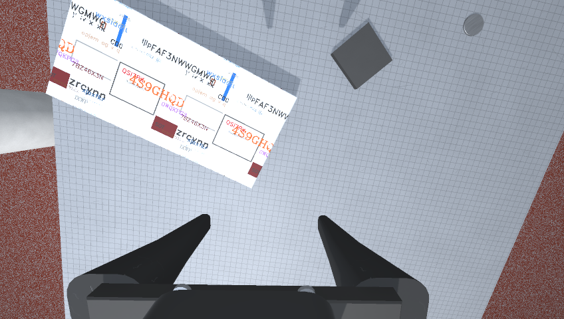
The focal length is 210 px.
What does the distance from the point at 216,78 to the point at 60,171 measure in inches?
10.12

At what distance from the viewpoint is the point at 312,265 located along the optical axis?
0.335 metres

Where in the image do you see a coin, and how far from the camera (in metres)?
(473, 24), 0.266 metres

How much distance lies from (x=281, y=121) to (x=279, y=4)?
141mm

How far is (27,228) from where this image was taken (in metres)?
1.117

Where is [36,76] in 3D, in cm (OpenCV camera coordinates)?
(-111.6, -37.7, 96.3)

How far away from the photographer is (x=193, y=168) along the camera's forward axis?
0.295m

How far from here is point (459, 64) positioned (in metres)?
0.278

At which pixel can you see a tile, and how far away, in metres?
(361, 56), 0.263 metres

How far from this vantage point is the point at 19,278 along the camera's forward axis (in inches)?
46.38

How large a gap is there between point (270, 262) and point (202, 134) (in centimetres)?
22.0

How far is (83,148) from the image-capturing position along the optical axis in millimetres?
284

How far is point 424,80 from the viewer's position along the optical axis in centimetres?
28.0

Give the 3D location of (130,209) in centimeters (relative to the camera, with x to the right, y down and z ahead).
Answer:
(-21.9, 7.2, 30.5)

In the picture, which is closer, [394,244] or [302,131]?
[302,131]

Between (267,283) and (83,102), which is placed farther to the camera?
(267,283)

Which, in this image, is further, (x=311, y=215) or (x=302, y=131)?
(x=311, y=215)

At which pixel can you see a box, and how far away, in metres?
(167, 89), 0.244 metres

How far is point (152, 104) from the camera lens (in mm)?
247

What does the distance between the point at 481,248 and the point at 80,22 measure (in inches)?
24.38
